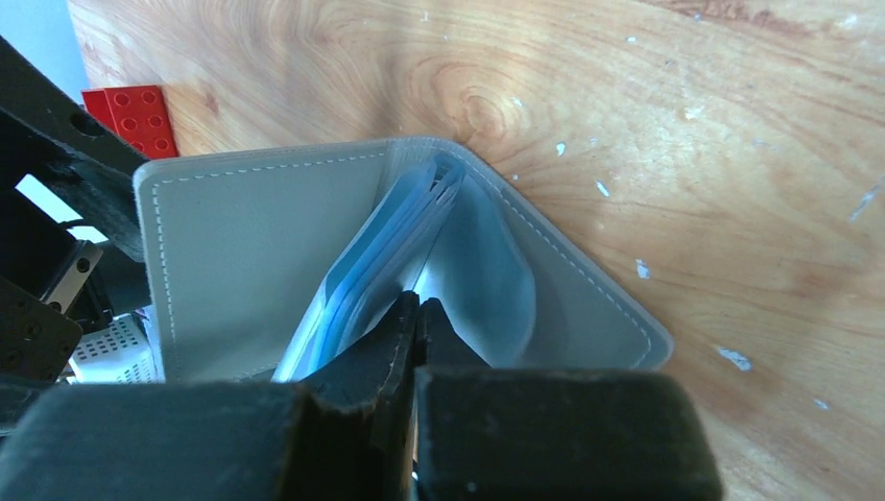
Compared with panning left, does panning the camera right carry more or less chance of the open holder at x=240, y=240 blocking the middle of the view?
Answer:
less
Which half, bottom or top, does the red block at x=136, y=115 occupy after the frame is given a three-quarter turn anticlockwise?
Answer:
top
